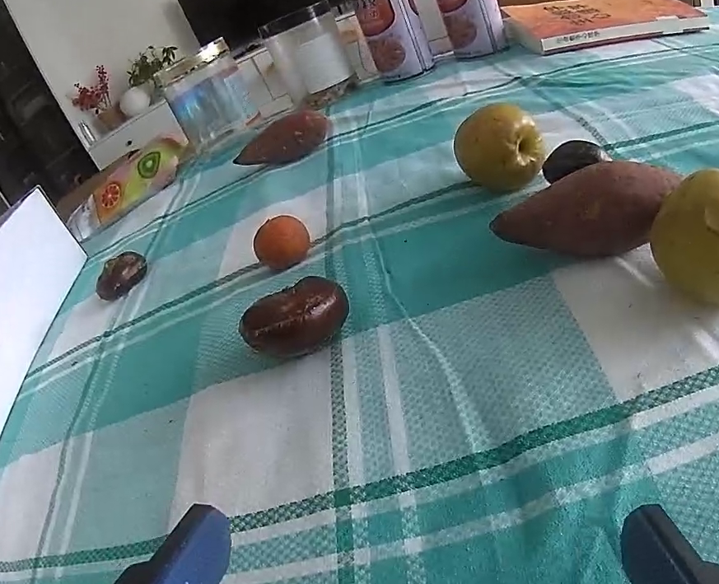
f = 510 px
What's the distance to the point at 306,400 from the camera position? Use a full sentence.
The distance between the lens and the point at 306,400 is 8.0 inches.

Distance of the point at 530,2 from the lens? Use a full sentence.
The depth of the point at 530,2 is 63.1 inches.

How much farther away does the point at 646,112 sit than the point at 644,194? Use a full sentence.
Measured from the camera, the point at 646,112 sits behind the point at 644,194 by 4.4 inches.

